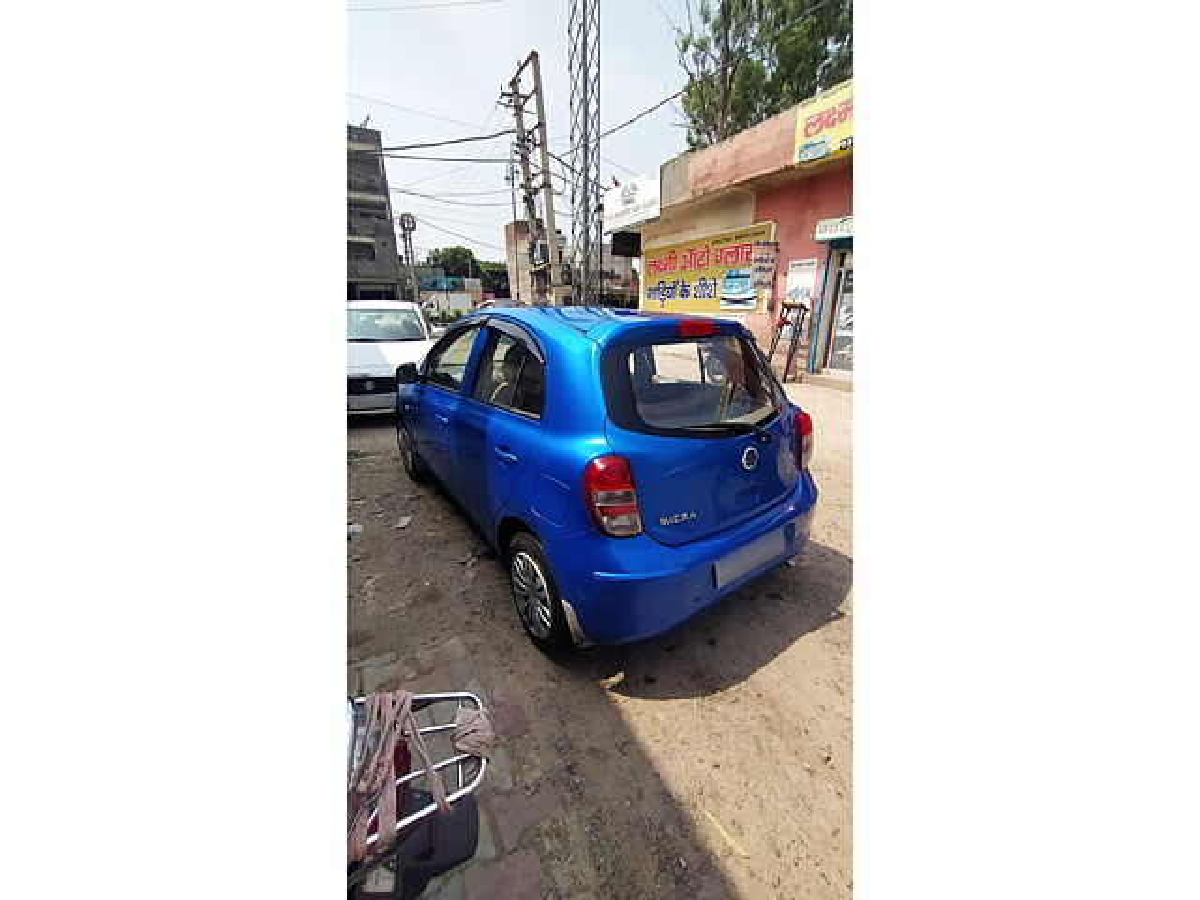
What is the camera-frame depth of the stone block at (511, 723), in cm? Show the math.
Edges: (508, 703), (508, 740)
Actual size across the line of sight ≈ 14.6 cm
Apparent size = 740 − 703 = 37 px
Focal length ≈ 470 px
Depth = focal length × actual size ÷ apparent size = 470 × 14.6 ÷ 37 = 185.5 cm
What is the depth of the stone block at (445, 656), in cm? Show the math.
Edges: (418, 666), (466, 647)
Actual size across the line of sight ≈ 24.2 cm
Apparent size = √((466 − 418)² + (666 − 647)²) = 52 px
Depth = focal length × actual size ÷ apparent size = 470 × 24.2 ÷ 52 = 218.7 cm
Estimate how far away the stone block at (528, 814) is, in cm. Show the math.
Edges: (483, 817), (564, 817)
Actual size across the line of sight ≈ 25.6 cm
Apparent size = 564 − 483 = 81 px
Depth = focal length × actual size ÷ apparent size = 470 × 25.6 ÷ 81 = 148.5 cm
